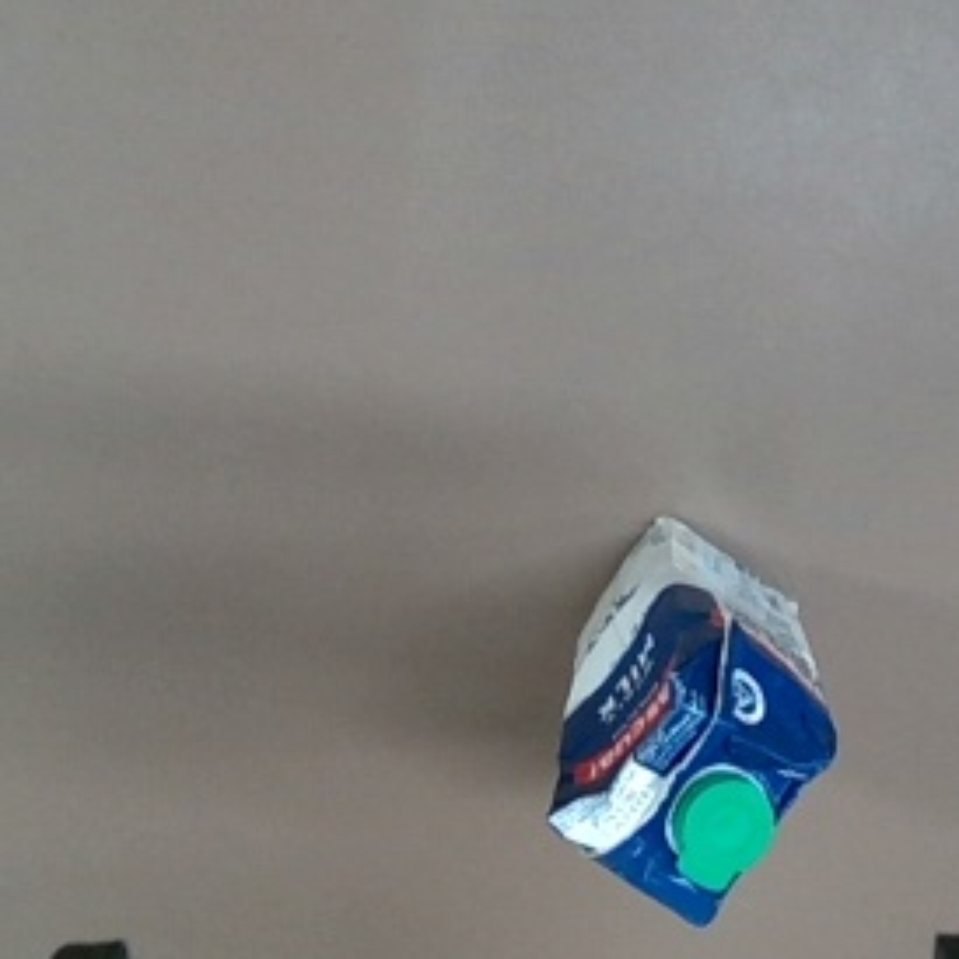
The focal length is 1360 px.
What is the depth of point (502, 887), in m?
0.639
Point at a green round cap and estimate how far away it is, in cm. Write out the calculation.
Position in the image: (722, 820)
Edge pixels: (679, 868), (758, 788)
Apparent size = sqrt((758 - 679)**2 + (868 - 788)**2) = 112 px
Physical size ~ 3.5 cm
Distance from the camera = focal length * physical size / apparent size = 1360 * 3.5 / 112 = 42.5 cm
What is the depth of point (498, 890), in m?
0.639
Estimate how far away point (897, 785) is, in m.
0.628
